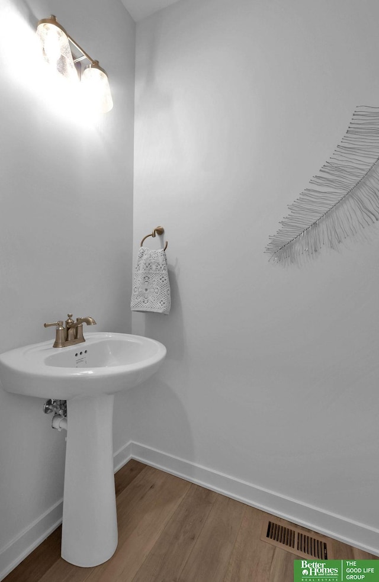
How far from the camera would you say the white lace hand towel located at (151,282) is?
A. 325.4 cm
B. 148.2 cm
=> B.
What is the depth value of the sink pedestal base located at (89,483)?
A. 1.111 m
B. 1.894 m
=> A.
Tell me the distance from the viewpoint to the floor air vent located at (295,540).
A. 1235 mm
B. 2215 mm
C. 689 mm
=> A.
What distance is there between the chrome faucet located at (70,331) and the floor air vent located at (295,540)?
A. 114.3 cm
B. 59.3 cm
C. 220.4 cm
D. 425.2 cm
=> A.
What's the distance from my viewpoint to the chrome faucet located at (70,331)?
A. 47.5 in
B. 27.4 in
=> A.
